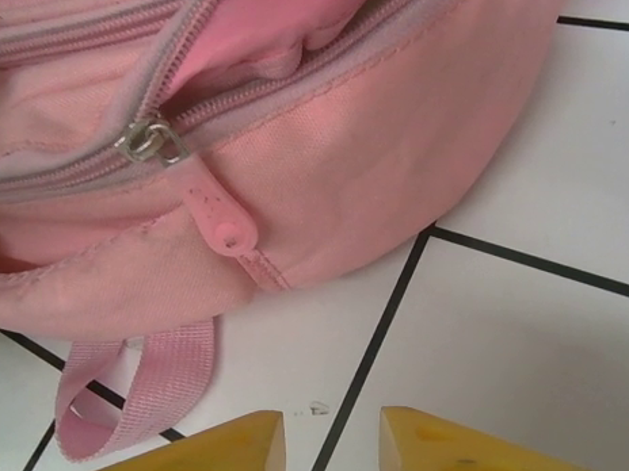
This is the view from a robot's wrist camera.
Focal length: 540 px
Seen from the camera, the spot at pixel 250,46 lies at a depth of 11.9cm.
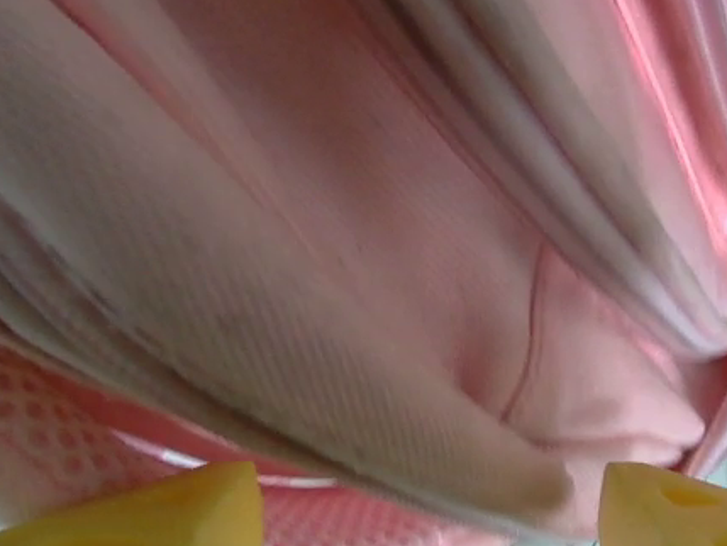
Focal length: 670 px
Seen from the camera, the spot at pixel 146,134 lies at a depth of 6.9cm.
